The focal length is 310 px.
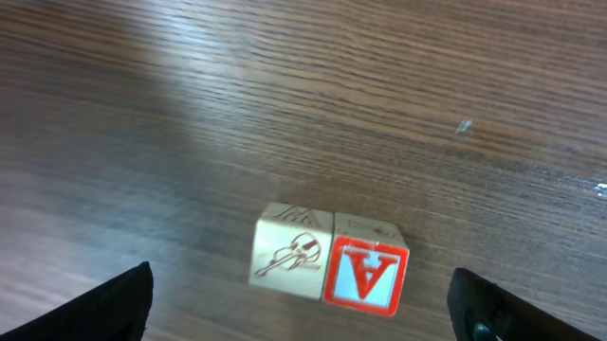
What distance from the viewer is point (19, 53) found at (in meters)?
0.162

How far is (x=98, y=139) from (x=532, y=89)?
21.2 centimetres

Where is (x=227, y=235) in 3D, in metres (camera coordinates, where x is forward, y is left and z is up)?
(0.161, 0.038, -0.035)

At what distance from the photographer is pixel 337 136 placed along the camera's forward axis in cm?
14.6

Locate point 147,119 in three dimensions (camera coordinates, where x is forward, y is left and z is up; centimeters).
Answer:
(15.8, 7.9, 2.6)

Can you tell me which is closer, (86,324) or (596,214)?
(86,324)

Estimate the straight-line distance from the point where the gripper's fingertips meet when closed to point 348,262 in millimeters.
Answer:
35

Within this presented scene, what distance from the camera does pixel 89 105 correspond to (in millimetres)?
161

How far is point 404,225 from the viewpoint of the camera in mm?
148

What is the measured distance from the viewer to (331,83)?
0.471ft

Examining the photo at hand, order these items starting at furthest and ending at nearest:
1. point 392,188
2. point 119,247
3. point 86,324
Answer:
point 119,247 → point 392,188 → point 86,324

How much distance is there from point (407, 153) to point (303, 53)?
0.220 feet

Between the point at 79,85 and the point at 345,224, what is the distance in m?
0.155

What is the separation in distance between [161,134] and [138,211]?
45 millimetres

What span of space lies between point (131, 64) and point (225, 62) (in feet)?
0.164

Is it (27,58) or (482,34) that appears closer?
(482,34)

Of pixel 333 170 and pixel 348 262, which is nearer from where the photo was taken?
pixel 348 262

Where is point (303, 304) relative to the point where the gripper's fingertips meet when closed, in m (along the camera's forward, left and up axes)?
(0.067, -0.001, -0.036)

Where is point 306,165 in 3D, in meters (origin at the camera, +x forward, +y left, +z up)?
(0.150, -0.003, 0.002)

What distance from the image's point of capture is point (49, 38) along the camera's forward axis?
0.159m

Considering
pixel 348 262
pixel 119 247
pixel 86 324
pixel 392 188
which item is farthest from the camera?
pixel 119 247

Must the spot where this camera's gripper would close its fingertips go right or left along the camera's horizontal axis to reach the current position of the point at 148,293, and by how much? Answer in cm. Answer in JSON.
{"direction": "left", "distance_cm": 4.6}

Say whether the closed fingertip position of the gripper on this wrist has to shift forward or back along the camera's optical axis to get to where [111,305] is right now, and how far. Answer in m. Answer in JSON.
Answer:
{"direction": "back", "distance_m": 0.020}

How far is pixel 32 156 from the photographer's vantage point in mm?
170

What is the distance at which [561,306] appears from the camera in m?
0.144

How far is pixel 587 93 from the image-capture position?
130 mm
